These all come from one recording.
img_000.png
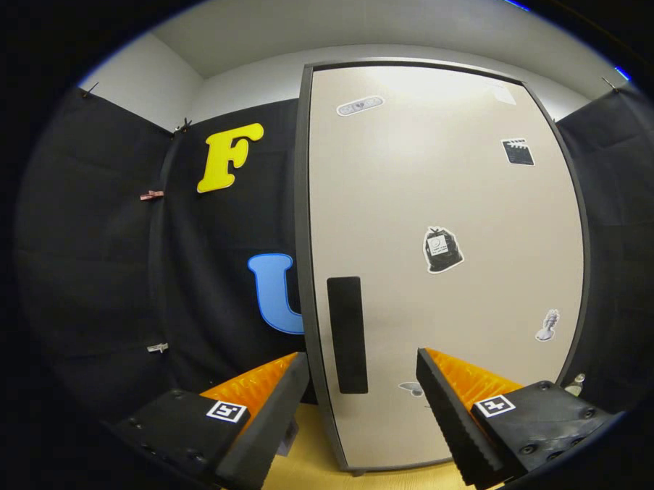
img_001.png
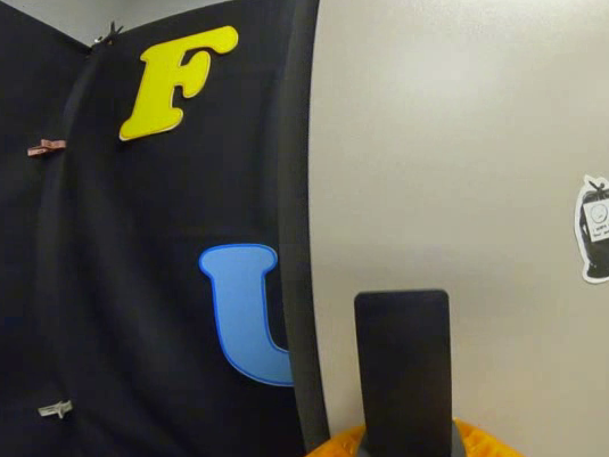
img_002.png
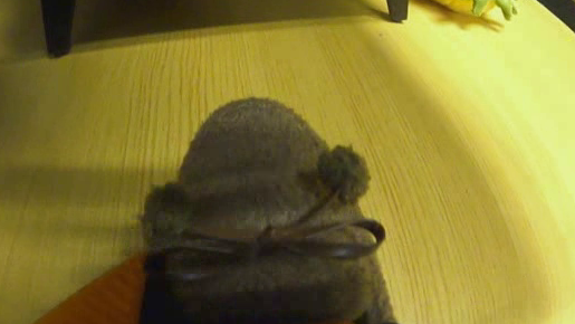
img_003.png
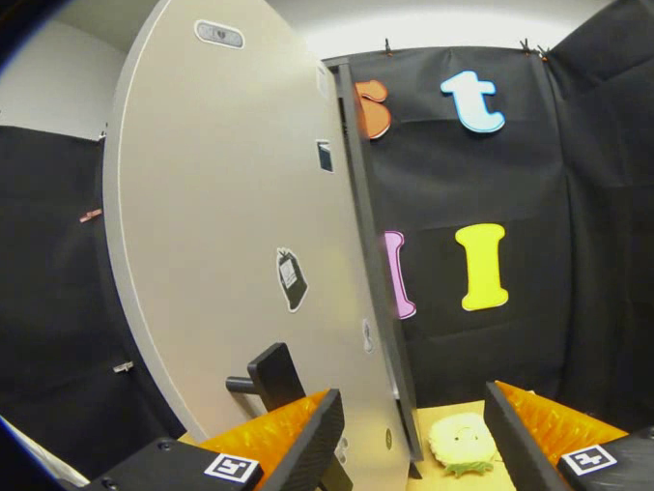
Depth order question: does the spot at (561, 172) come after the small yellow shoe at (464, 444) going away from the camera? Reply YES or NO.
YES
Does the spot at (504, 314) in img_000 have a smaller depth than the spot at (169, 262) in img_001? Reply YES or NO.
YES
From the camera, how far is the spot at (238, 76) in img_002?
260mm
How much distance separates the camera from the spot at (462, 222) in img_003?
853mm
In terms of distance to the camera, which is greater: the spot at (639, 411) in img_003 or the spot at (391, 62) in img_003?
The spot at (391, 62) in img_003
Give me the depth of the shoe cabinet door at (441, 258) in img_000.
205mm
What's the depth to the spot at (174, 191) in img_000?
779mm
